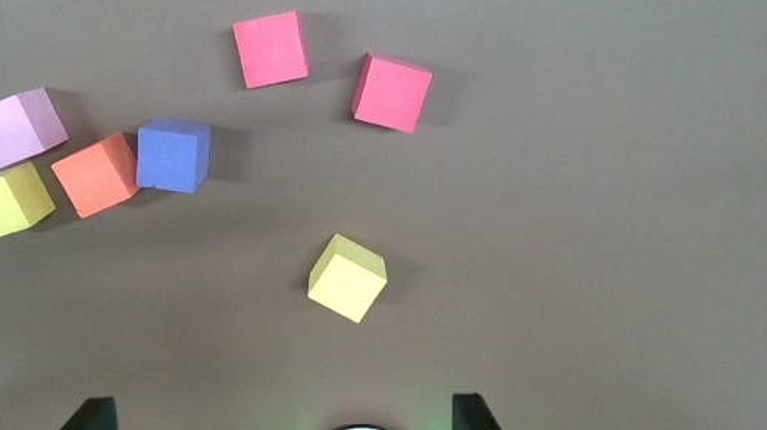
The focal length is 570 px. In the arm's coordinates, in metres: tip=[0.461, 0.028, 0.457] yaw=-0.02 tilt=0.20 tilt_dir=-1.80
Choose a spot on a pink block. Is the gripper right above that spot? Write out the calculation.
Pink block: at (269, 41)
Going straight down, the gripper lands at: (326, 121)
Error right in the image ~ -0.050 m
Error up in the image ~ 0.084 m
Image right, in the arm's axes = (cos(yaw), sin(yaw)) = (cos(-0.02), sin(-0.02)) = (1.000, -0.020)
Image up, in the arm's axes = (-sin(yaw), cos(yaw)) = (0.020, 1.000)
Move = error right * image right + error up * image up = -0.050 * (1.000, -0.020) + 0.084 * (0.020, 1.000) = (-0.048, 0.085) m
Target = tip + move = (0.461, 0.028) + (-0.048, 0.085) = (0.413, 0.113) m
Distance to move = sqrt((-0.048)**2 + 0.085**2) = 0.098 m
Lined up (within 0.02 m)? 0.098 >= 0.02, so no
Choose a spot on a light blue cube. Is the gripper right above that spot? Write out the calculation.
Light blue cube: at (171, 147)
Going straight down, the gripper lands at: (326, 121)
Error right in the image ~ -0.150 m
Error up in the image ~ -0.014 m
Image right, in the arm's axes = (cos(yaw), sin(yaw)) = (cos(-0.02), sin(-0.02)) = (1.000, -0.020)
Image up, in the arm's axes = (-sin(yaw), cos(yaw)) = (0.020, 1.000)
Move = error right * image right + error up * image up = -0.150 * (1.000, -0.020) + (-0.014) * (0.020, 1.000) = (-0.150, -0.011) m
Target = tip + move = (0.461, 0.028) + (-0.150, -0.011) = (0.311, 0.017) m
Distance to move = sqrt((-0.150)**2 + (-0.011)**2) = 0.150 m
Lined up (within 0.02 m)? 0.150 >= 0.02, so no
